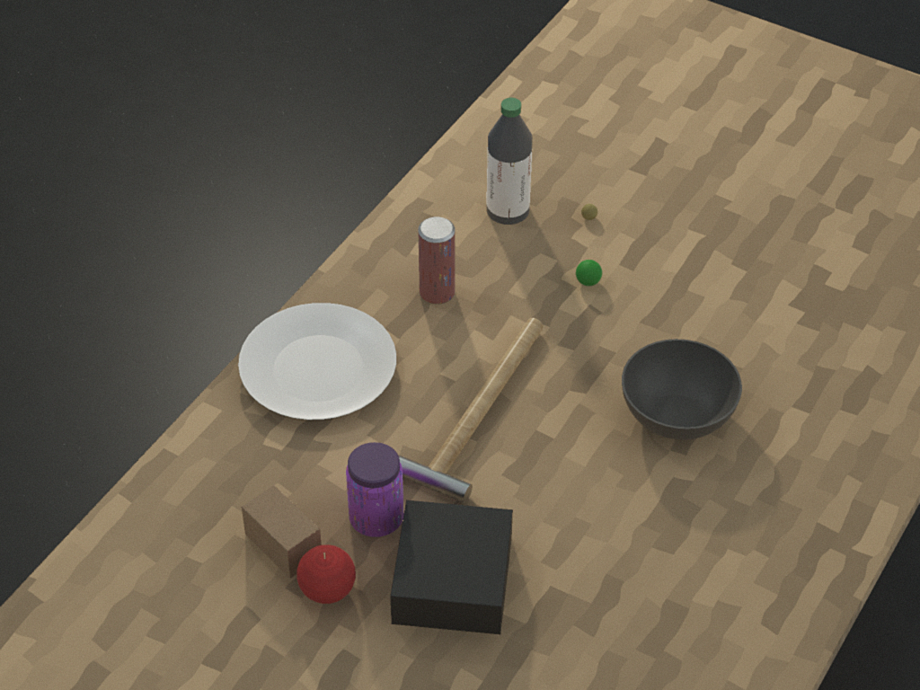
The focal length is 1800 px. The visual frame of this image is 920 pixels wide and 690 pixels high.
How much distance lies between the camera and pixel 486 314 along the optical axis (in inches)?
104.17

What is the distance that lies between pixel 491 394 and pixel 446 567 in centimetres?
33.2

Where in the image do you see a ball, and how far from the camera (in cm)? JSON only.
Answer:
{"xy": [589, 211], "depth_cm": 276.4}

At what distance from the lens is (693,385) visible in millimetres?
2537

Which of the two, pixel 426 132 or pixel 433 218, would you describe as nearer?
pixel 433 218

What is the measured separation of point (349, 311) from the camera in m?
2.620

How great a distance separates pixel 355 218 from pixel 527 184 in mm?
1010

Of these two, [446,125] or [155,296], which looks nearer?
[155,296]

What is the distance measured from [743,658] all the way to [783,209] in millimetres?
832

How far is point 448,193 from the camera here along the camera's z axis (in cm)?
282.3

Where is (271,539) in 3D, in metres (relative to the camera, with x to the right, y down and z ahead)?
(-0.240, 0.249, 2.301)

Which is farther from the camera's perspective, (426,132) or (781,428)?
(426,132)

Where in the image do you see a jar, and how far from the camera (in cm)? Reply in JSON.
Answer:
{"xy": [375, 490], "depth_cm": 229.4}

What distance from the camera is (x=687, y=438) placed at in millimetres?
2443

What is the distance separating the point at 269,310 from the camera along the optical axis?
351.6cm

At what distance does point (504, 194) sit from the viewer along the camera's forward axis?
107.49 inches

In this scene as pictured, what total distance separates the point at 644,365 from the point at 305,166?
1461mm

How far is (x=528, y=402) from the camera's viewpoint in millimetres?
2530

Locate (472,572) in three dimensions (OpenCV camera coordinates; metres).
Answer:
(0.015, 0.285, 2.254)
